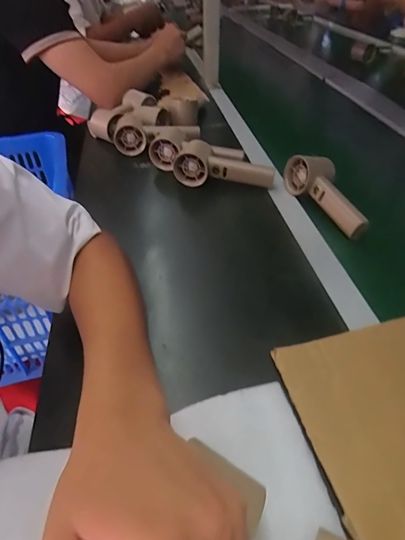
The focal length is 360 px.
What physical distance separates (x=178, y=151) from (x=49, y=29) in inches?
18.52

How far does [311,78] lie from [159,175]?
2.574 ft

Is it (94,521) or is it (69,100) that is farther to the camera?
(69,100)

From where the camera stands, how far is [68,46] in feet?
2.509

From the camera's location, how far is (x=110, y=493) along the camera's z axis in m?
0.146

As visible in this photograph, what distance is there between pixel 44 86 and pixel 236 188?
82.8 centimetres

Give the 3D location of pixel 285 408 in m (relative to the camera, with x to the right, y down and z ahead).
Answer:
(0.069, 0.115, 0.294)

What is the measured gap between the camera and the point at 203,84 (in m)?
0.956

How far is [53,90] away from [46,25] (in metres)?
0.302

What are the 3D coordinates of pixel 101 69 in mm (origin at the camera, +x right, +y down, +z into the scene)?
(-216, -427, 763)

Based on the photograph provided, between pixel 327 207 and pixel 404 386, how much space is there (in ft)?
0.905

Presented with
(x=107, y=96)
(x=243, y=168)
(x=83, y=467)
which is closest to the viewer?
(x=83, y=467)

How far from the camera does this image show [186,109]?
28.31 inches

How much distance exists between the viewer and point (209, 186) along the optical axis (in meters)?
0.584

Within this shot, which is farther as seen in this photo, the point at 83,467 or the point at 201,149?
the point at 201,149

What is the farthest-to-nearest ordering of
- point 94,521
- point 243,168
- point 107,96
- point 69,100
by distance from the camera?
point 69,100
point 107,96
point 243,168
point 94,521

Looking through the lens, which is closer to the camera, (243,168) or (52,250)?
(52,250)

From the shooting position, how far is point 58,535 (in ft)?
0.474

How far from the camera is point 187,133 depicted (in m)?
0.641

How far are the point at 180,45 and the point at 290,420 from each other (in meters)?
1.042

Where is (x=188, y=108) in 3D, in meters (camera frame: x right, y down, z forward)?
(-0.028, -0.323, 0.717)

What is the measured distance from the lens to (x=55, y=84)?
1.061m

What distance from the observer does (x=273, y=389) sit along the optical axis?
0.305 meters
